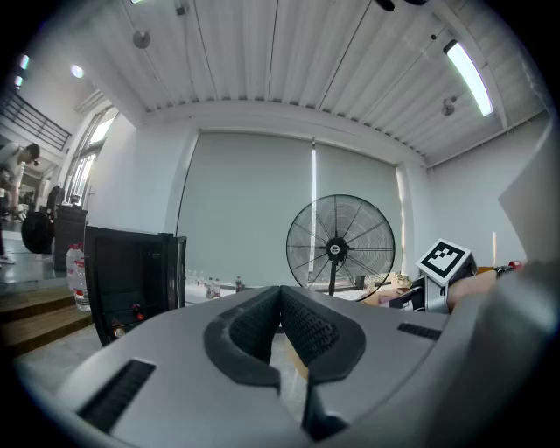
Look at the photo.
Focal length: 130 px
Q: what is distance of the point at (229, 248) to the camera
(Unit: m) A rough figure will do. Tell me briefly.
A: About 1.6 m.
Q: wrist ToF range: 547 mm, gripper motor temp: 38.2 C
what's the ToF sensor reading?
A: The wrist ToF range reads 547 mm.
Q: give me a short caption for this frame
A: A fisheye wrist view of a gripper in a bright, high-ceilinged room with a large round fan near covered windows.
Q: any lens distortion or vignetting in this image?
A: Yes, it has strong fisheye distortion and the corners are dark.
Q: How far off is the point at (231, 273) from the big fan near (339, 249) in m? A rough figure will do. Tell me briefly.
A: 1.3 m
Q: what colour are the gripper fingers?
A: The gripper fingers are black.
